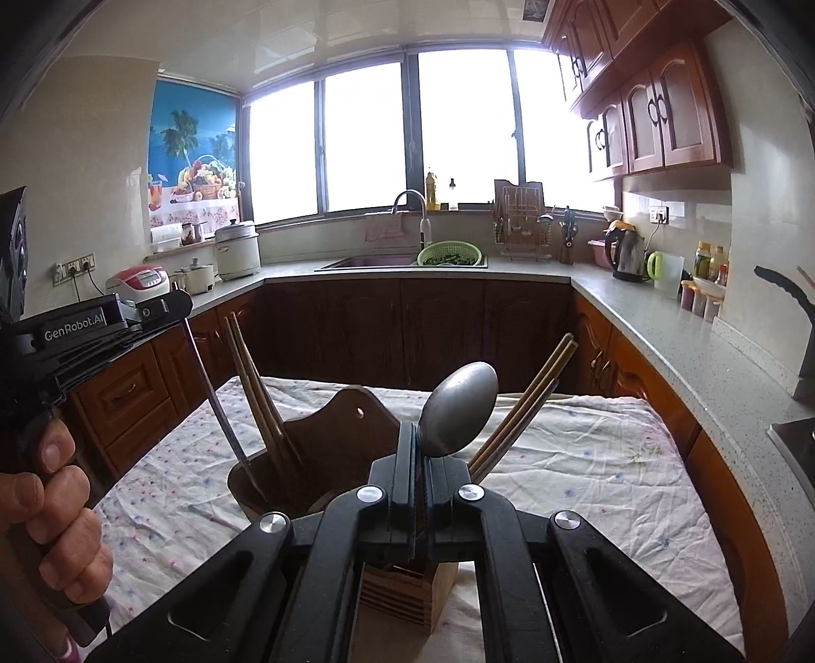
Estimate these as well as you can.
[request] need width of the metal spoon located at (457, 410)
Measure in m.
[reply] Just about 0.021 meters.
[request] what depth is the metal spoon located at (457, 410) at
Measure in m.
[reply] It's roughly 0.099 meters from the lens.
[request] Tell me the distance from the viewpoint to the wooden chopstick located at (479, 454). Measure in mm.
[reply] Depth: 156 millimeters.
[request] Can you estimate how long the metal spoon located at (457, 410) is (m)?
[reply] Maybe 0.038 meters.
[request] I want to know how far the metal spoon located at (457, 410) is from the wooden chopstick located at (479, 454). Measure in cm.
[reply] Close to 6.9 centimeters.
